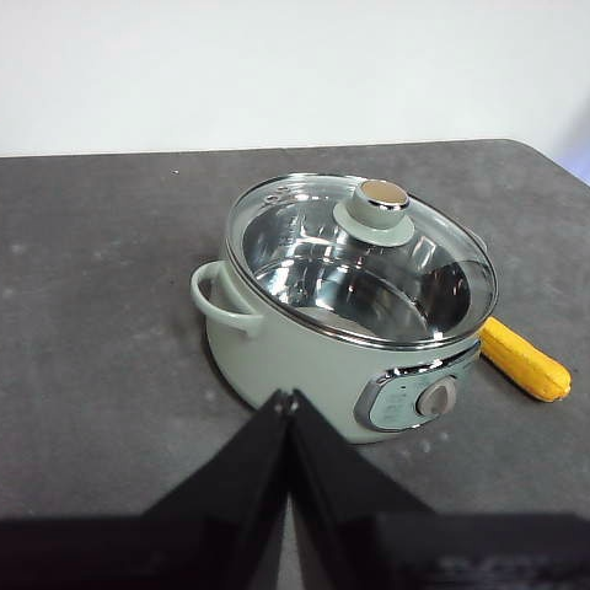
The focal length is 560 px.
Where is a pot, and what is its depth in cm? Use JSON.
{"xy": [346, 309], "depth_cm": 59.5}
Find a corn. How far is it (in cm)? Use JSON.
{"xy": [523, 359], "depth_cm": 57.2}
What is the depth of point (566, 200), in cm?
97.4
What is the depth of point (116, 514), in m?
0.407
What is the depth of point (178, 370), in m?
0.519
